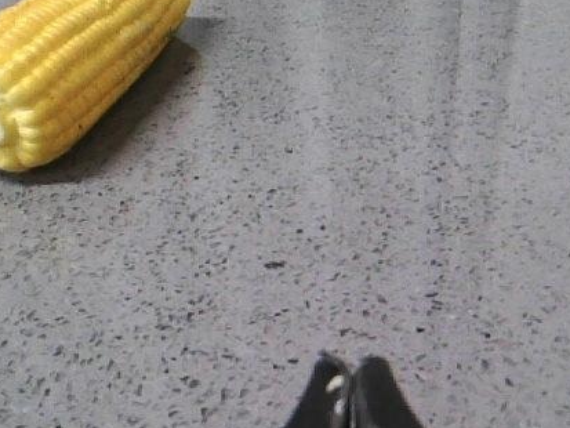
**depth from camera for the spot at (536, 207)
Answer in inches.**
8.6in

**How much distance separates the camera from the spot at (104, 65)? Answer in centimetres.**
26.3cm

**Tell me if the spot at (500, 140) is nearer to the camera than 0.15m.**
no

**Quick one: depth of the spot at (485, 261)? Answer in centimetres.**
19.9cm

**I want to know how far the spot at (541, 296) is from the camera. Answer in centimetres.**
18.5cm

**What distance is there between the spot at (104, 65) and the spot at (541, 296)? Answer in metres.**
0.178m

